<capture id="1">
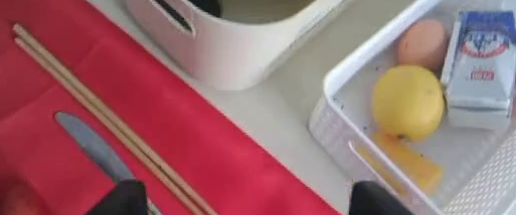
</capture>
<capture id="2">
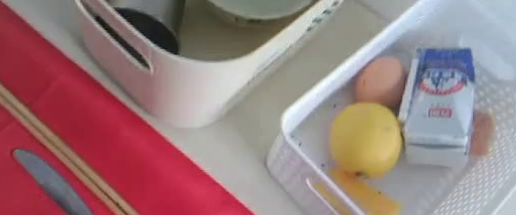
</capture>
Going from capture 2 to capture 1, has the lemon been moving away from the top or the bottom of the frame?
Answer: The bottom.
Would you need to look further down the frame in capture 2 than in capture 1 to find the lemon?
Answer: Yes.
